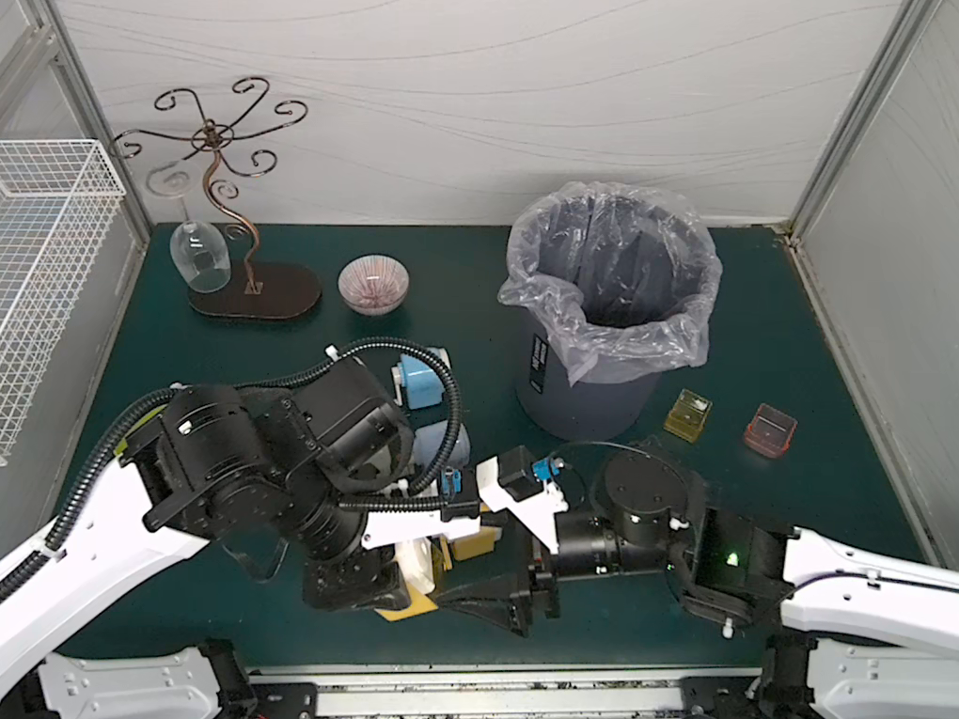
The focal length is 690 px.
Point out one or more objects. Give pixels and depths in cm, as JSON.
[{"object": "red transparent shavings tray", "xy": [770, 432], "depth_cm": 97.5}, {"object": "hanging wine glass", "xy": [199, 255], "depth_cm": 91.4}, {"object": "striped ceramic bowl", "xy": [372, 284], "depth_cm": 113.5}, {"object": "grey trash bin", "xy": [606, 411], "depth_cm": 98.4}, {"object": "dark oval glass rack", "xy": [288, 292], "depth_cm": 113.3}, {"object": "clear plastic bin liner", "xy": [615, 277], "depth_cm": 97.3}]
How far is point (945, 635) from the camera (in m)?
0.464
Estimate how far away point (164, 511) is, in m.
0.388
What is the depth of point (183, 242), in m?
0.893
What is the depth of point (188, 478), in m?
0.391
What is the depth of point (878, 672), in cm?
59.4
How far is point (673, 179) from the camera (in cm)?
119.3
